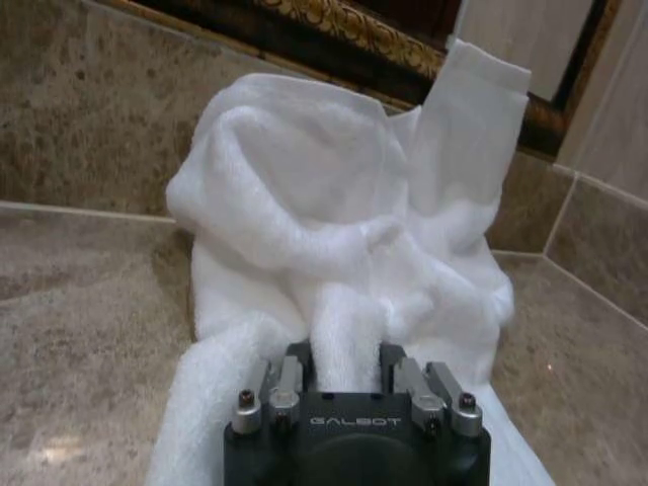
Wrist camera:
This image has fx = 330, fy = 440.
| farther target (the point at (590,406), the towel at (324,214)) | the point at (590,406) |
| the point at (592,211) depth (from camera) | 50.6 centimetres |
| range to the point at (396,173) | 25.3 centimetres |
